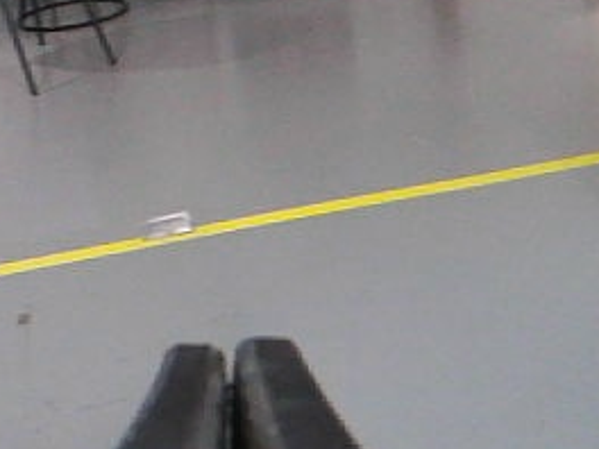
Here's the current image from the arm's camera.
From the camera's viewpoint, is pixel (350, 91) closer in than pixel (107, 332)? True or false?
Answer: False.
From the camera's viewpoint, is pixel (429, 157) closer in than pixel (588, 248)? True or false?
Answer: False.
From the camera's viewpoint, is pixel (180, 293) closer in than pixel (116, 420)? True or false?
Answer: False.
What's the camera's distance to pixel (241, 250)?
Answer: About 2.3 m.
